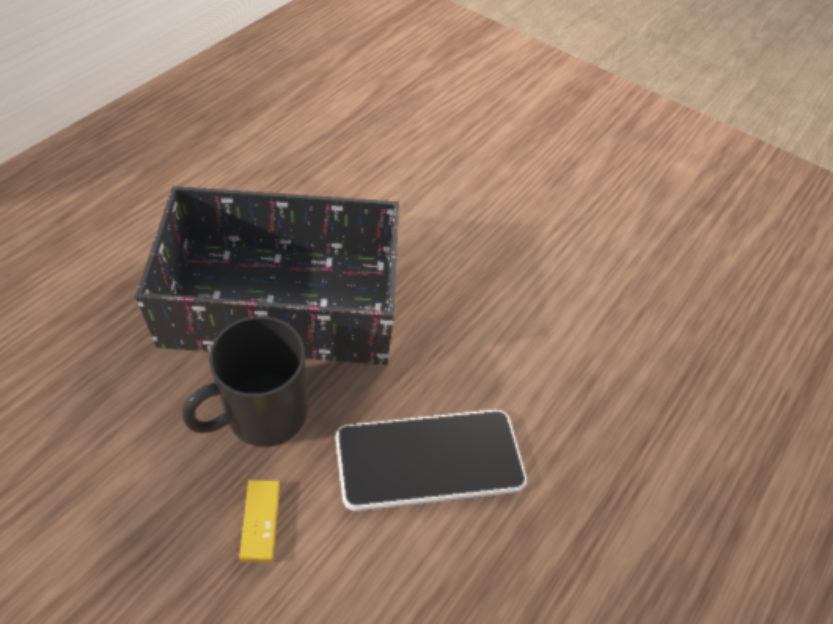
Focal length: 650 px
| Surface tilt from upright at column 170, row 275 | 0° |
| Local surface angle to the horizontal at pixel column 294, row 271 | 0° |
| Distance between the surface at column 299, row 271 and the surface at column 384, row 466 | 0.222 metres |
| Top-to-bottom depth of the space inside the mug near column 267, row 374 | 0.086 metres |
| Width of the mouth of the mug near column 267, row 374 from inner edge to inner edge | 0.068 metres |
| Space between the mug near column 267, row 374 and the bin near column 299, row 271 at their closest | 0.019 metres |
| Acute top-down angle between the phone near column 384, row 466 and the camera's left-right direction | 10° |
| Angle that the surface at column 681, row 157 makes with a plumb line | 90° |
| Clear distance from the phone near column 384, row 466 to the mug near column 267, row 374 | 0.030 metres |
